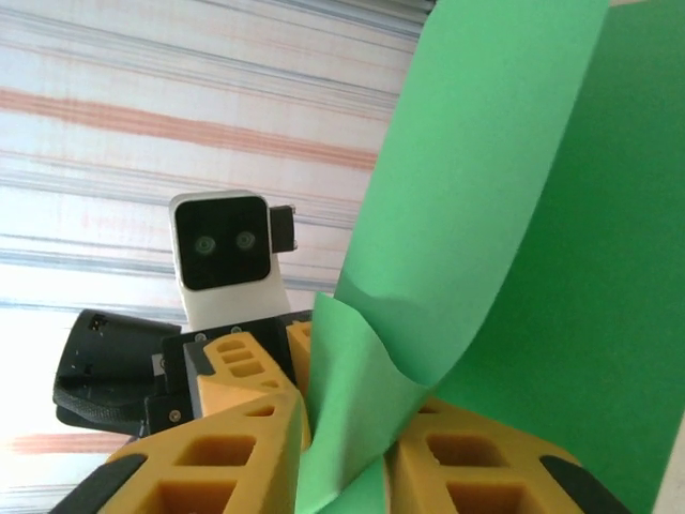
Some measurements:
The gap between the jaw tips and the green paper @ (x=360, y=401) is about 0.02 meters.
